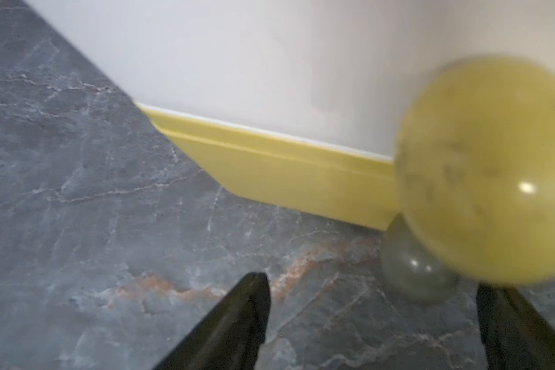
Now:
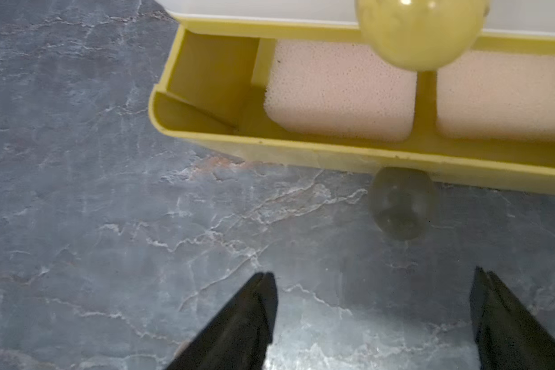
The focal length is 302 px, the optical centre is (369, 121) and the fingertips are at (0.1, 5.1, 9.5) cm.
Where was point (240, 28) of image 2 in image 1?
[220, 135]
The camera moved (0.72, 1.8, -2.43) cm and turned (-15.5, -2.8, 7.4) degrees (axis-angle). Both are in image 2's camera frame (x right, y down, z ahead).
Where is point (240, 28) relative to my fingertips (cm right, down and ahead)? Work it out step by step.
In image 1: (220, 135)
Lens distortion: small, but non-square pixels can throw off triangulation
Estimated depth ≈ 11.0 cm
Right of the camera ≈ -4.7 cm
Down from the camera ≈ -3.2 cm
From the fingertips = (right, down, depth) − fingertips = (-4.7, -3.2, 11.0) − (0.1, 5.1, 9.5) = (-4.8, -8.3, 1.5) cm
If I closed now, would that point be between the fingertips? no
